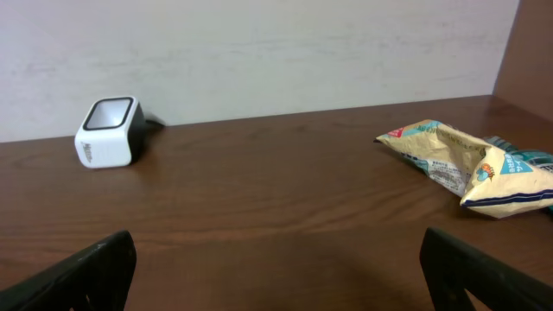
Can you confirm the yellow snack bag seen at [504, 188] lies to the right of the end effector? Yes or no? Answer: Yes
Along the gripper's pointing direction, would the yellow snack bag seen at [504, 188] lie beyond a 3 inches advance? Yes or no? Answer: Yes
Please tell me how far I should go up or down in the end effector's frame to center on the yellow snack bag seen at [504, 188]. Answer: 2.8 inches down
